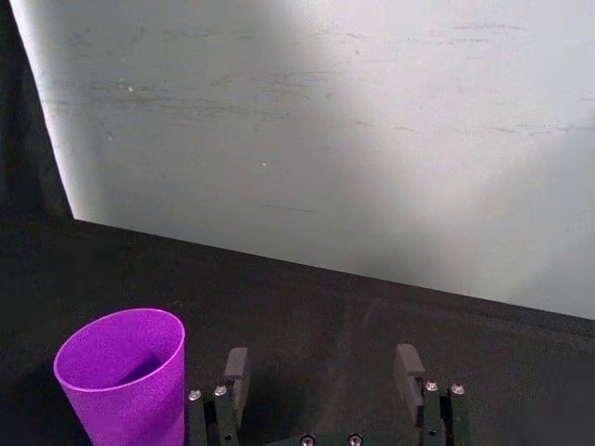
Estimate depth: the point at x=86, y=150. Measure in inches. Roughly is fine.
36 inches
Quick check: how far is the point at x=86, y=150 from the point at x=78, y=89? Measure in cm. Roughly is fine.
14 centimeters
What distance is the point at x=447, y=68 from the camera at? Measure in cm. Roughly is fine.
57 centimeters
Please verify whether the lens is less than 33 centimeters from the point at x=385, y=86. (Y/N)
N
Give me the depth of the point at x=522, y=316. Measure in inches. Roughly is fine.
14 inches
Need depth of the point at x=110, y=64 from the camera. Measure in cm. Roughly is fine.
79 centimeters
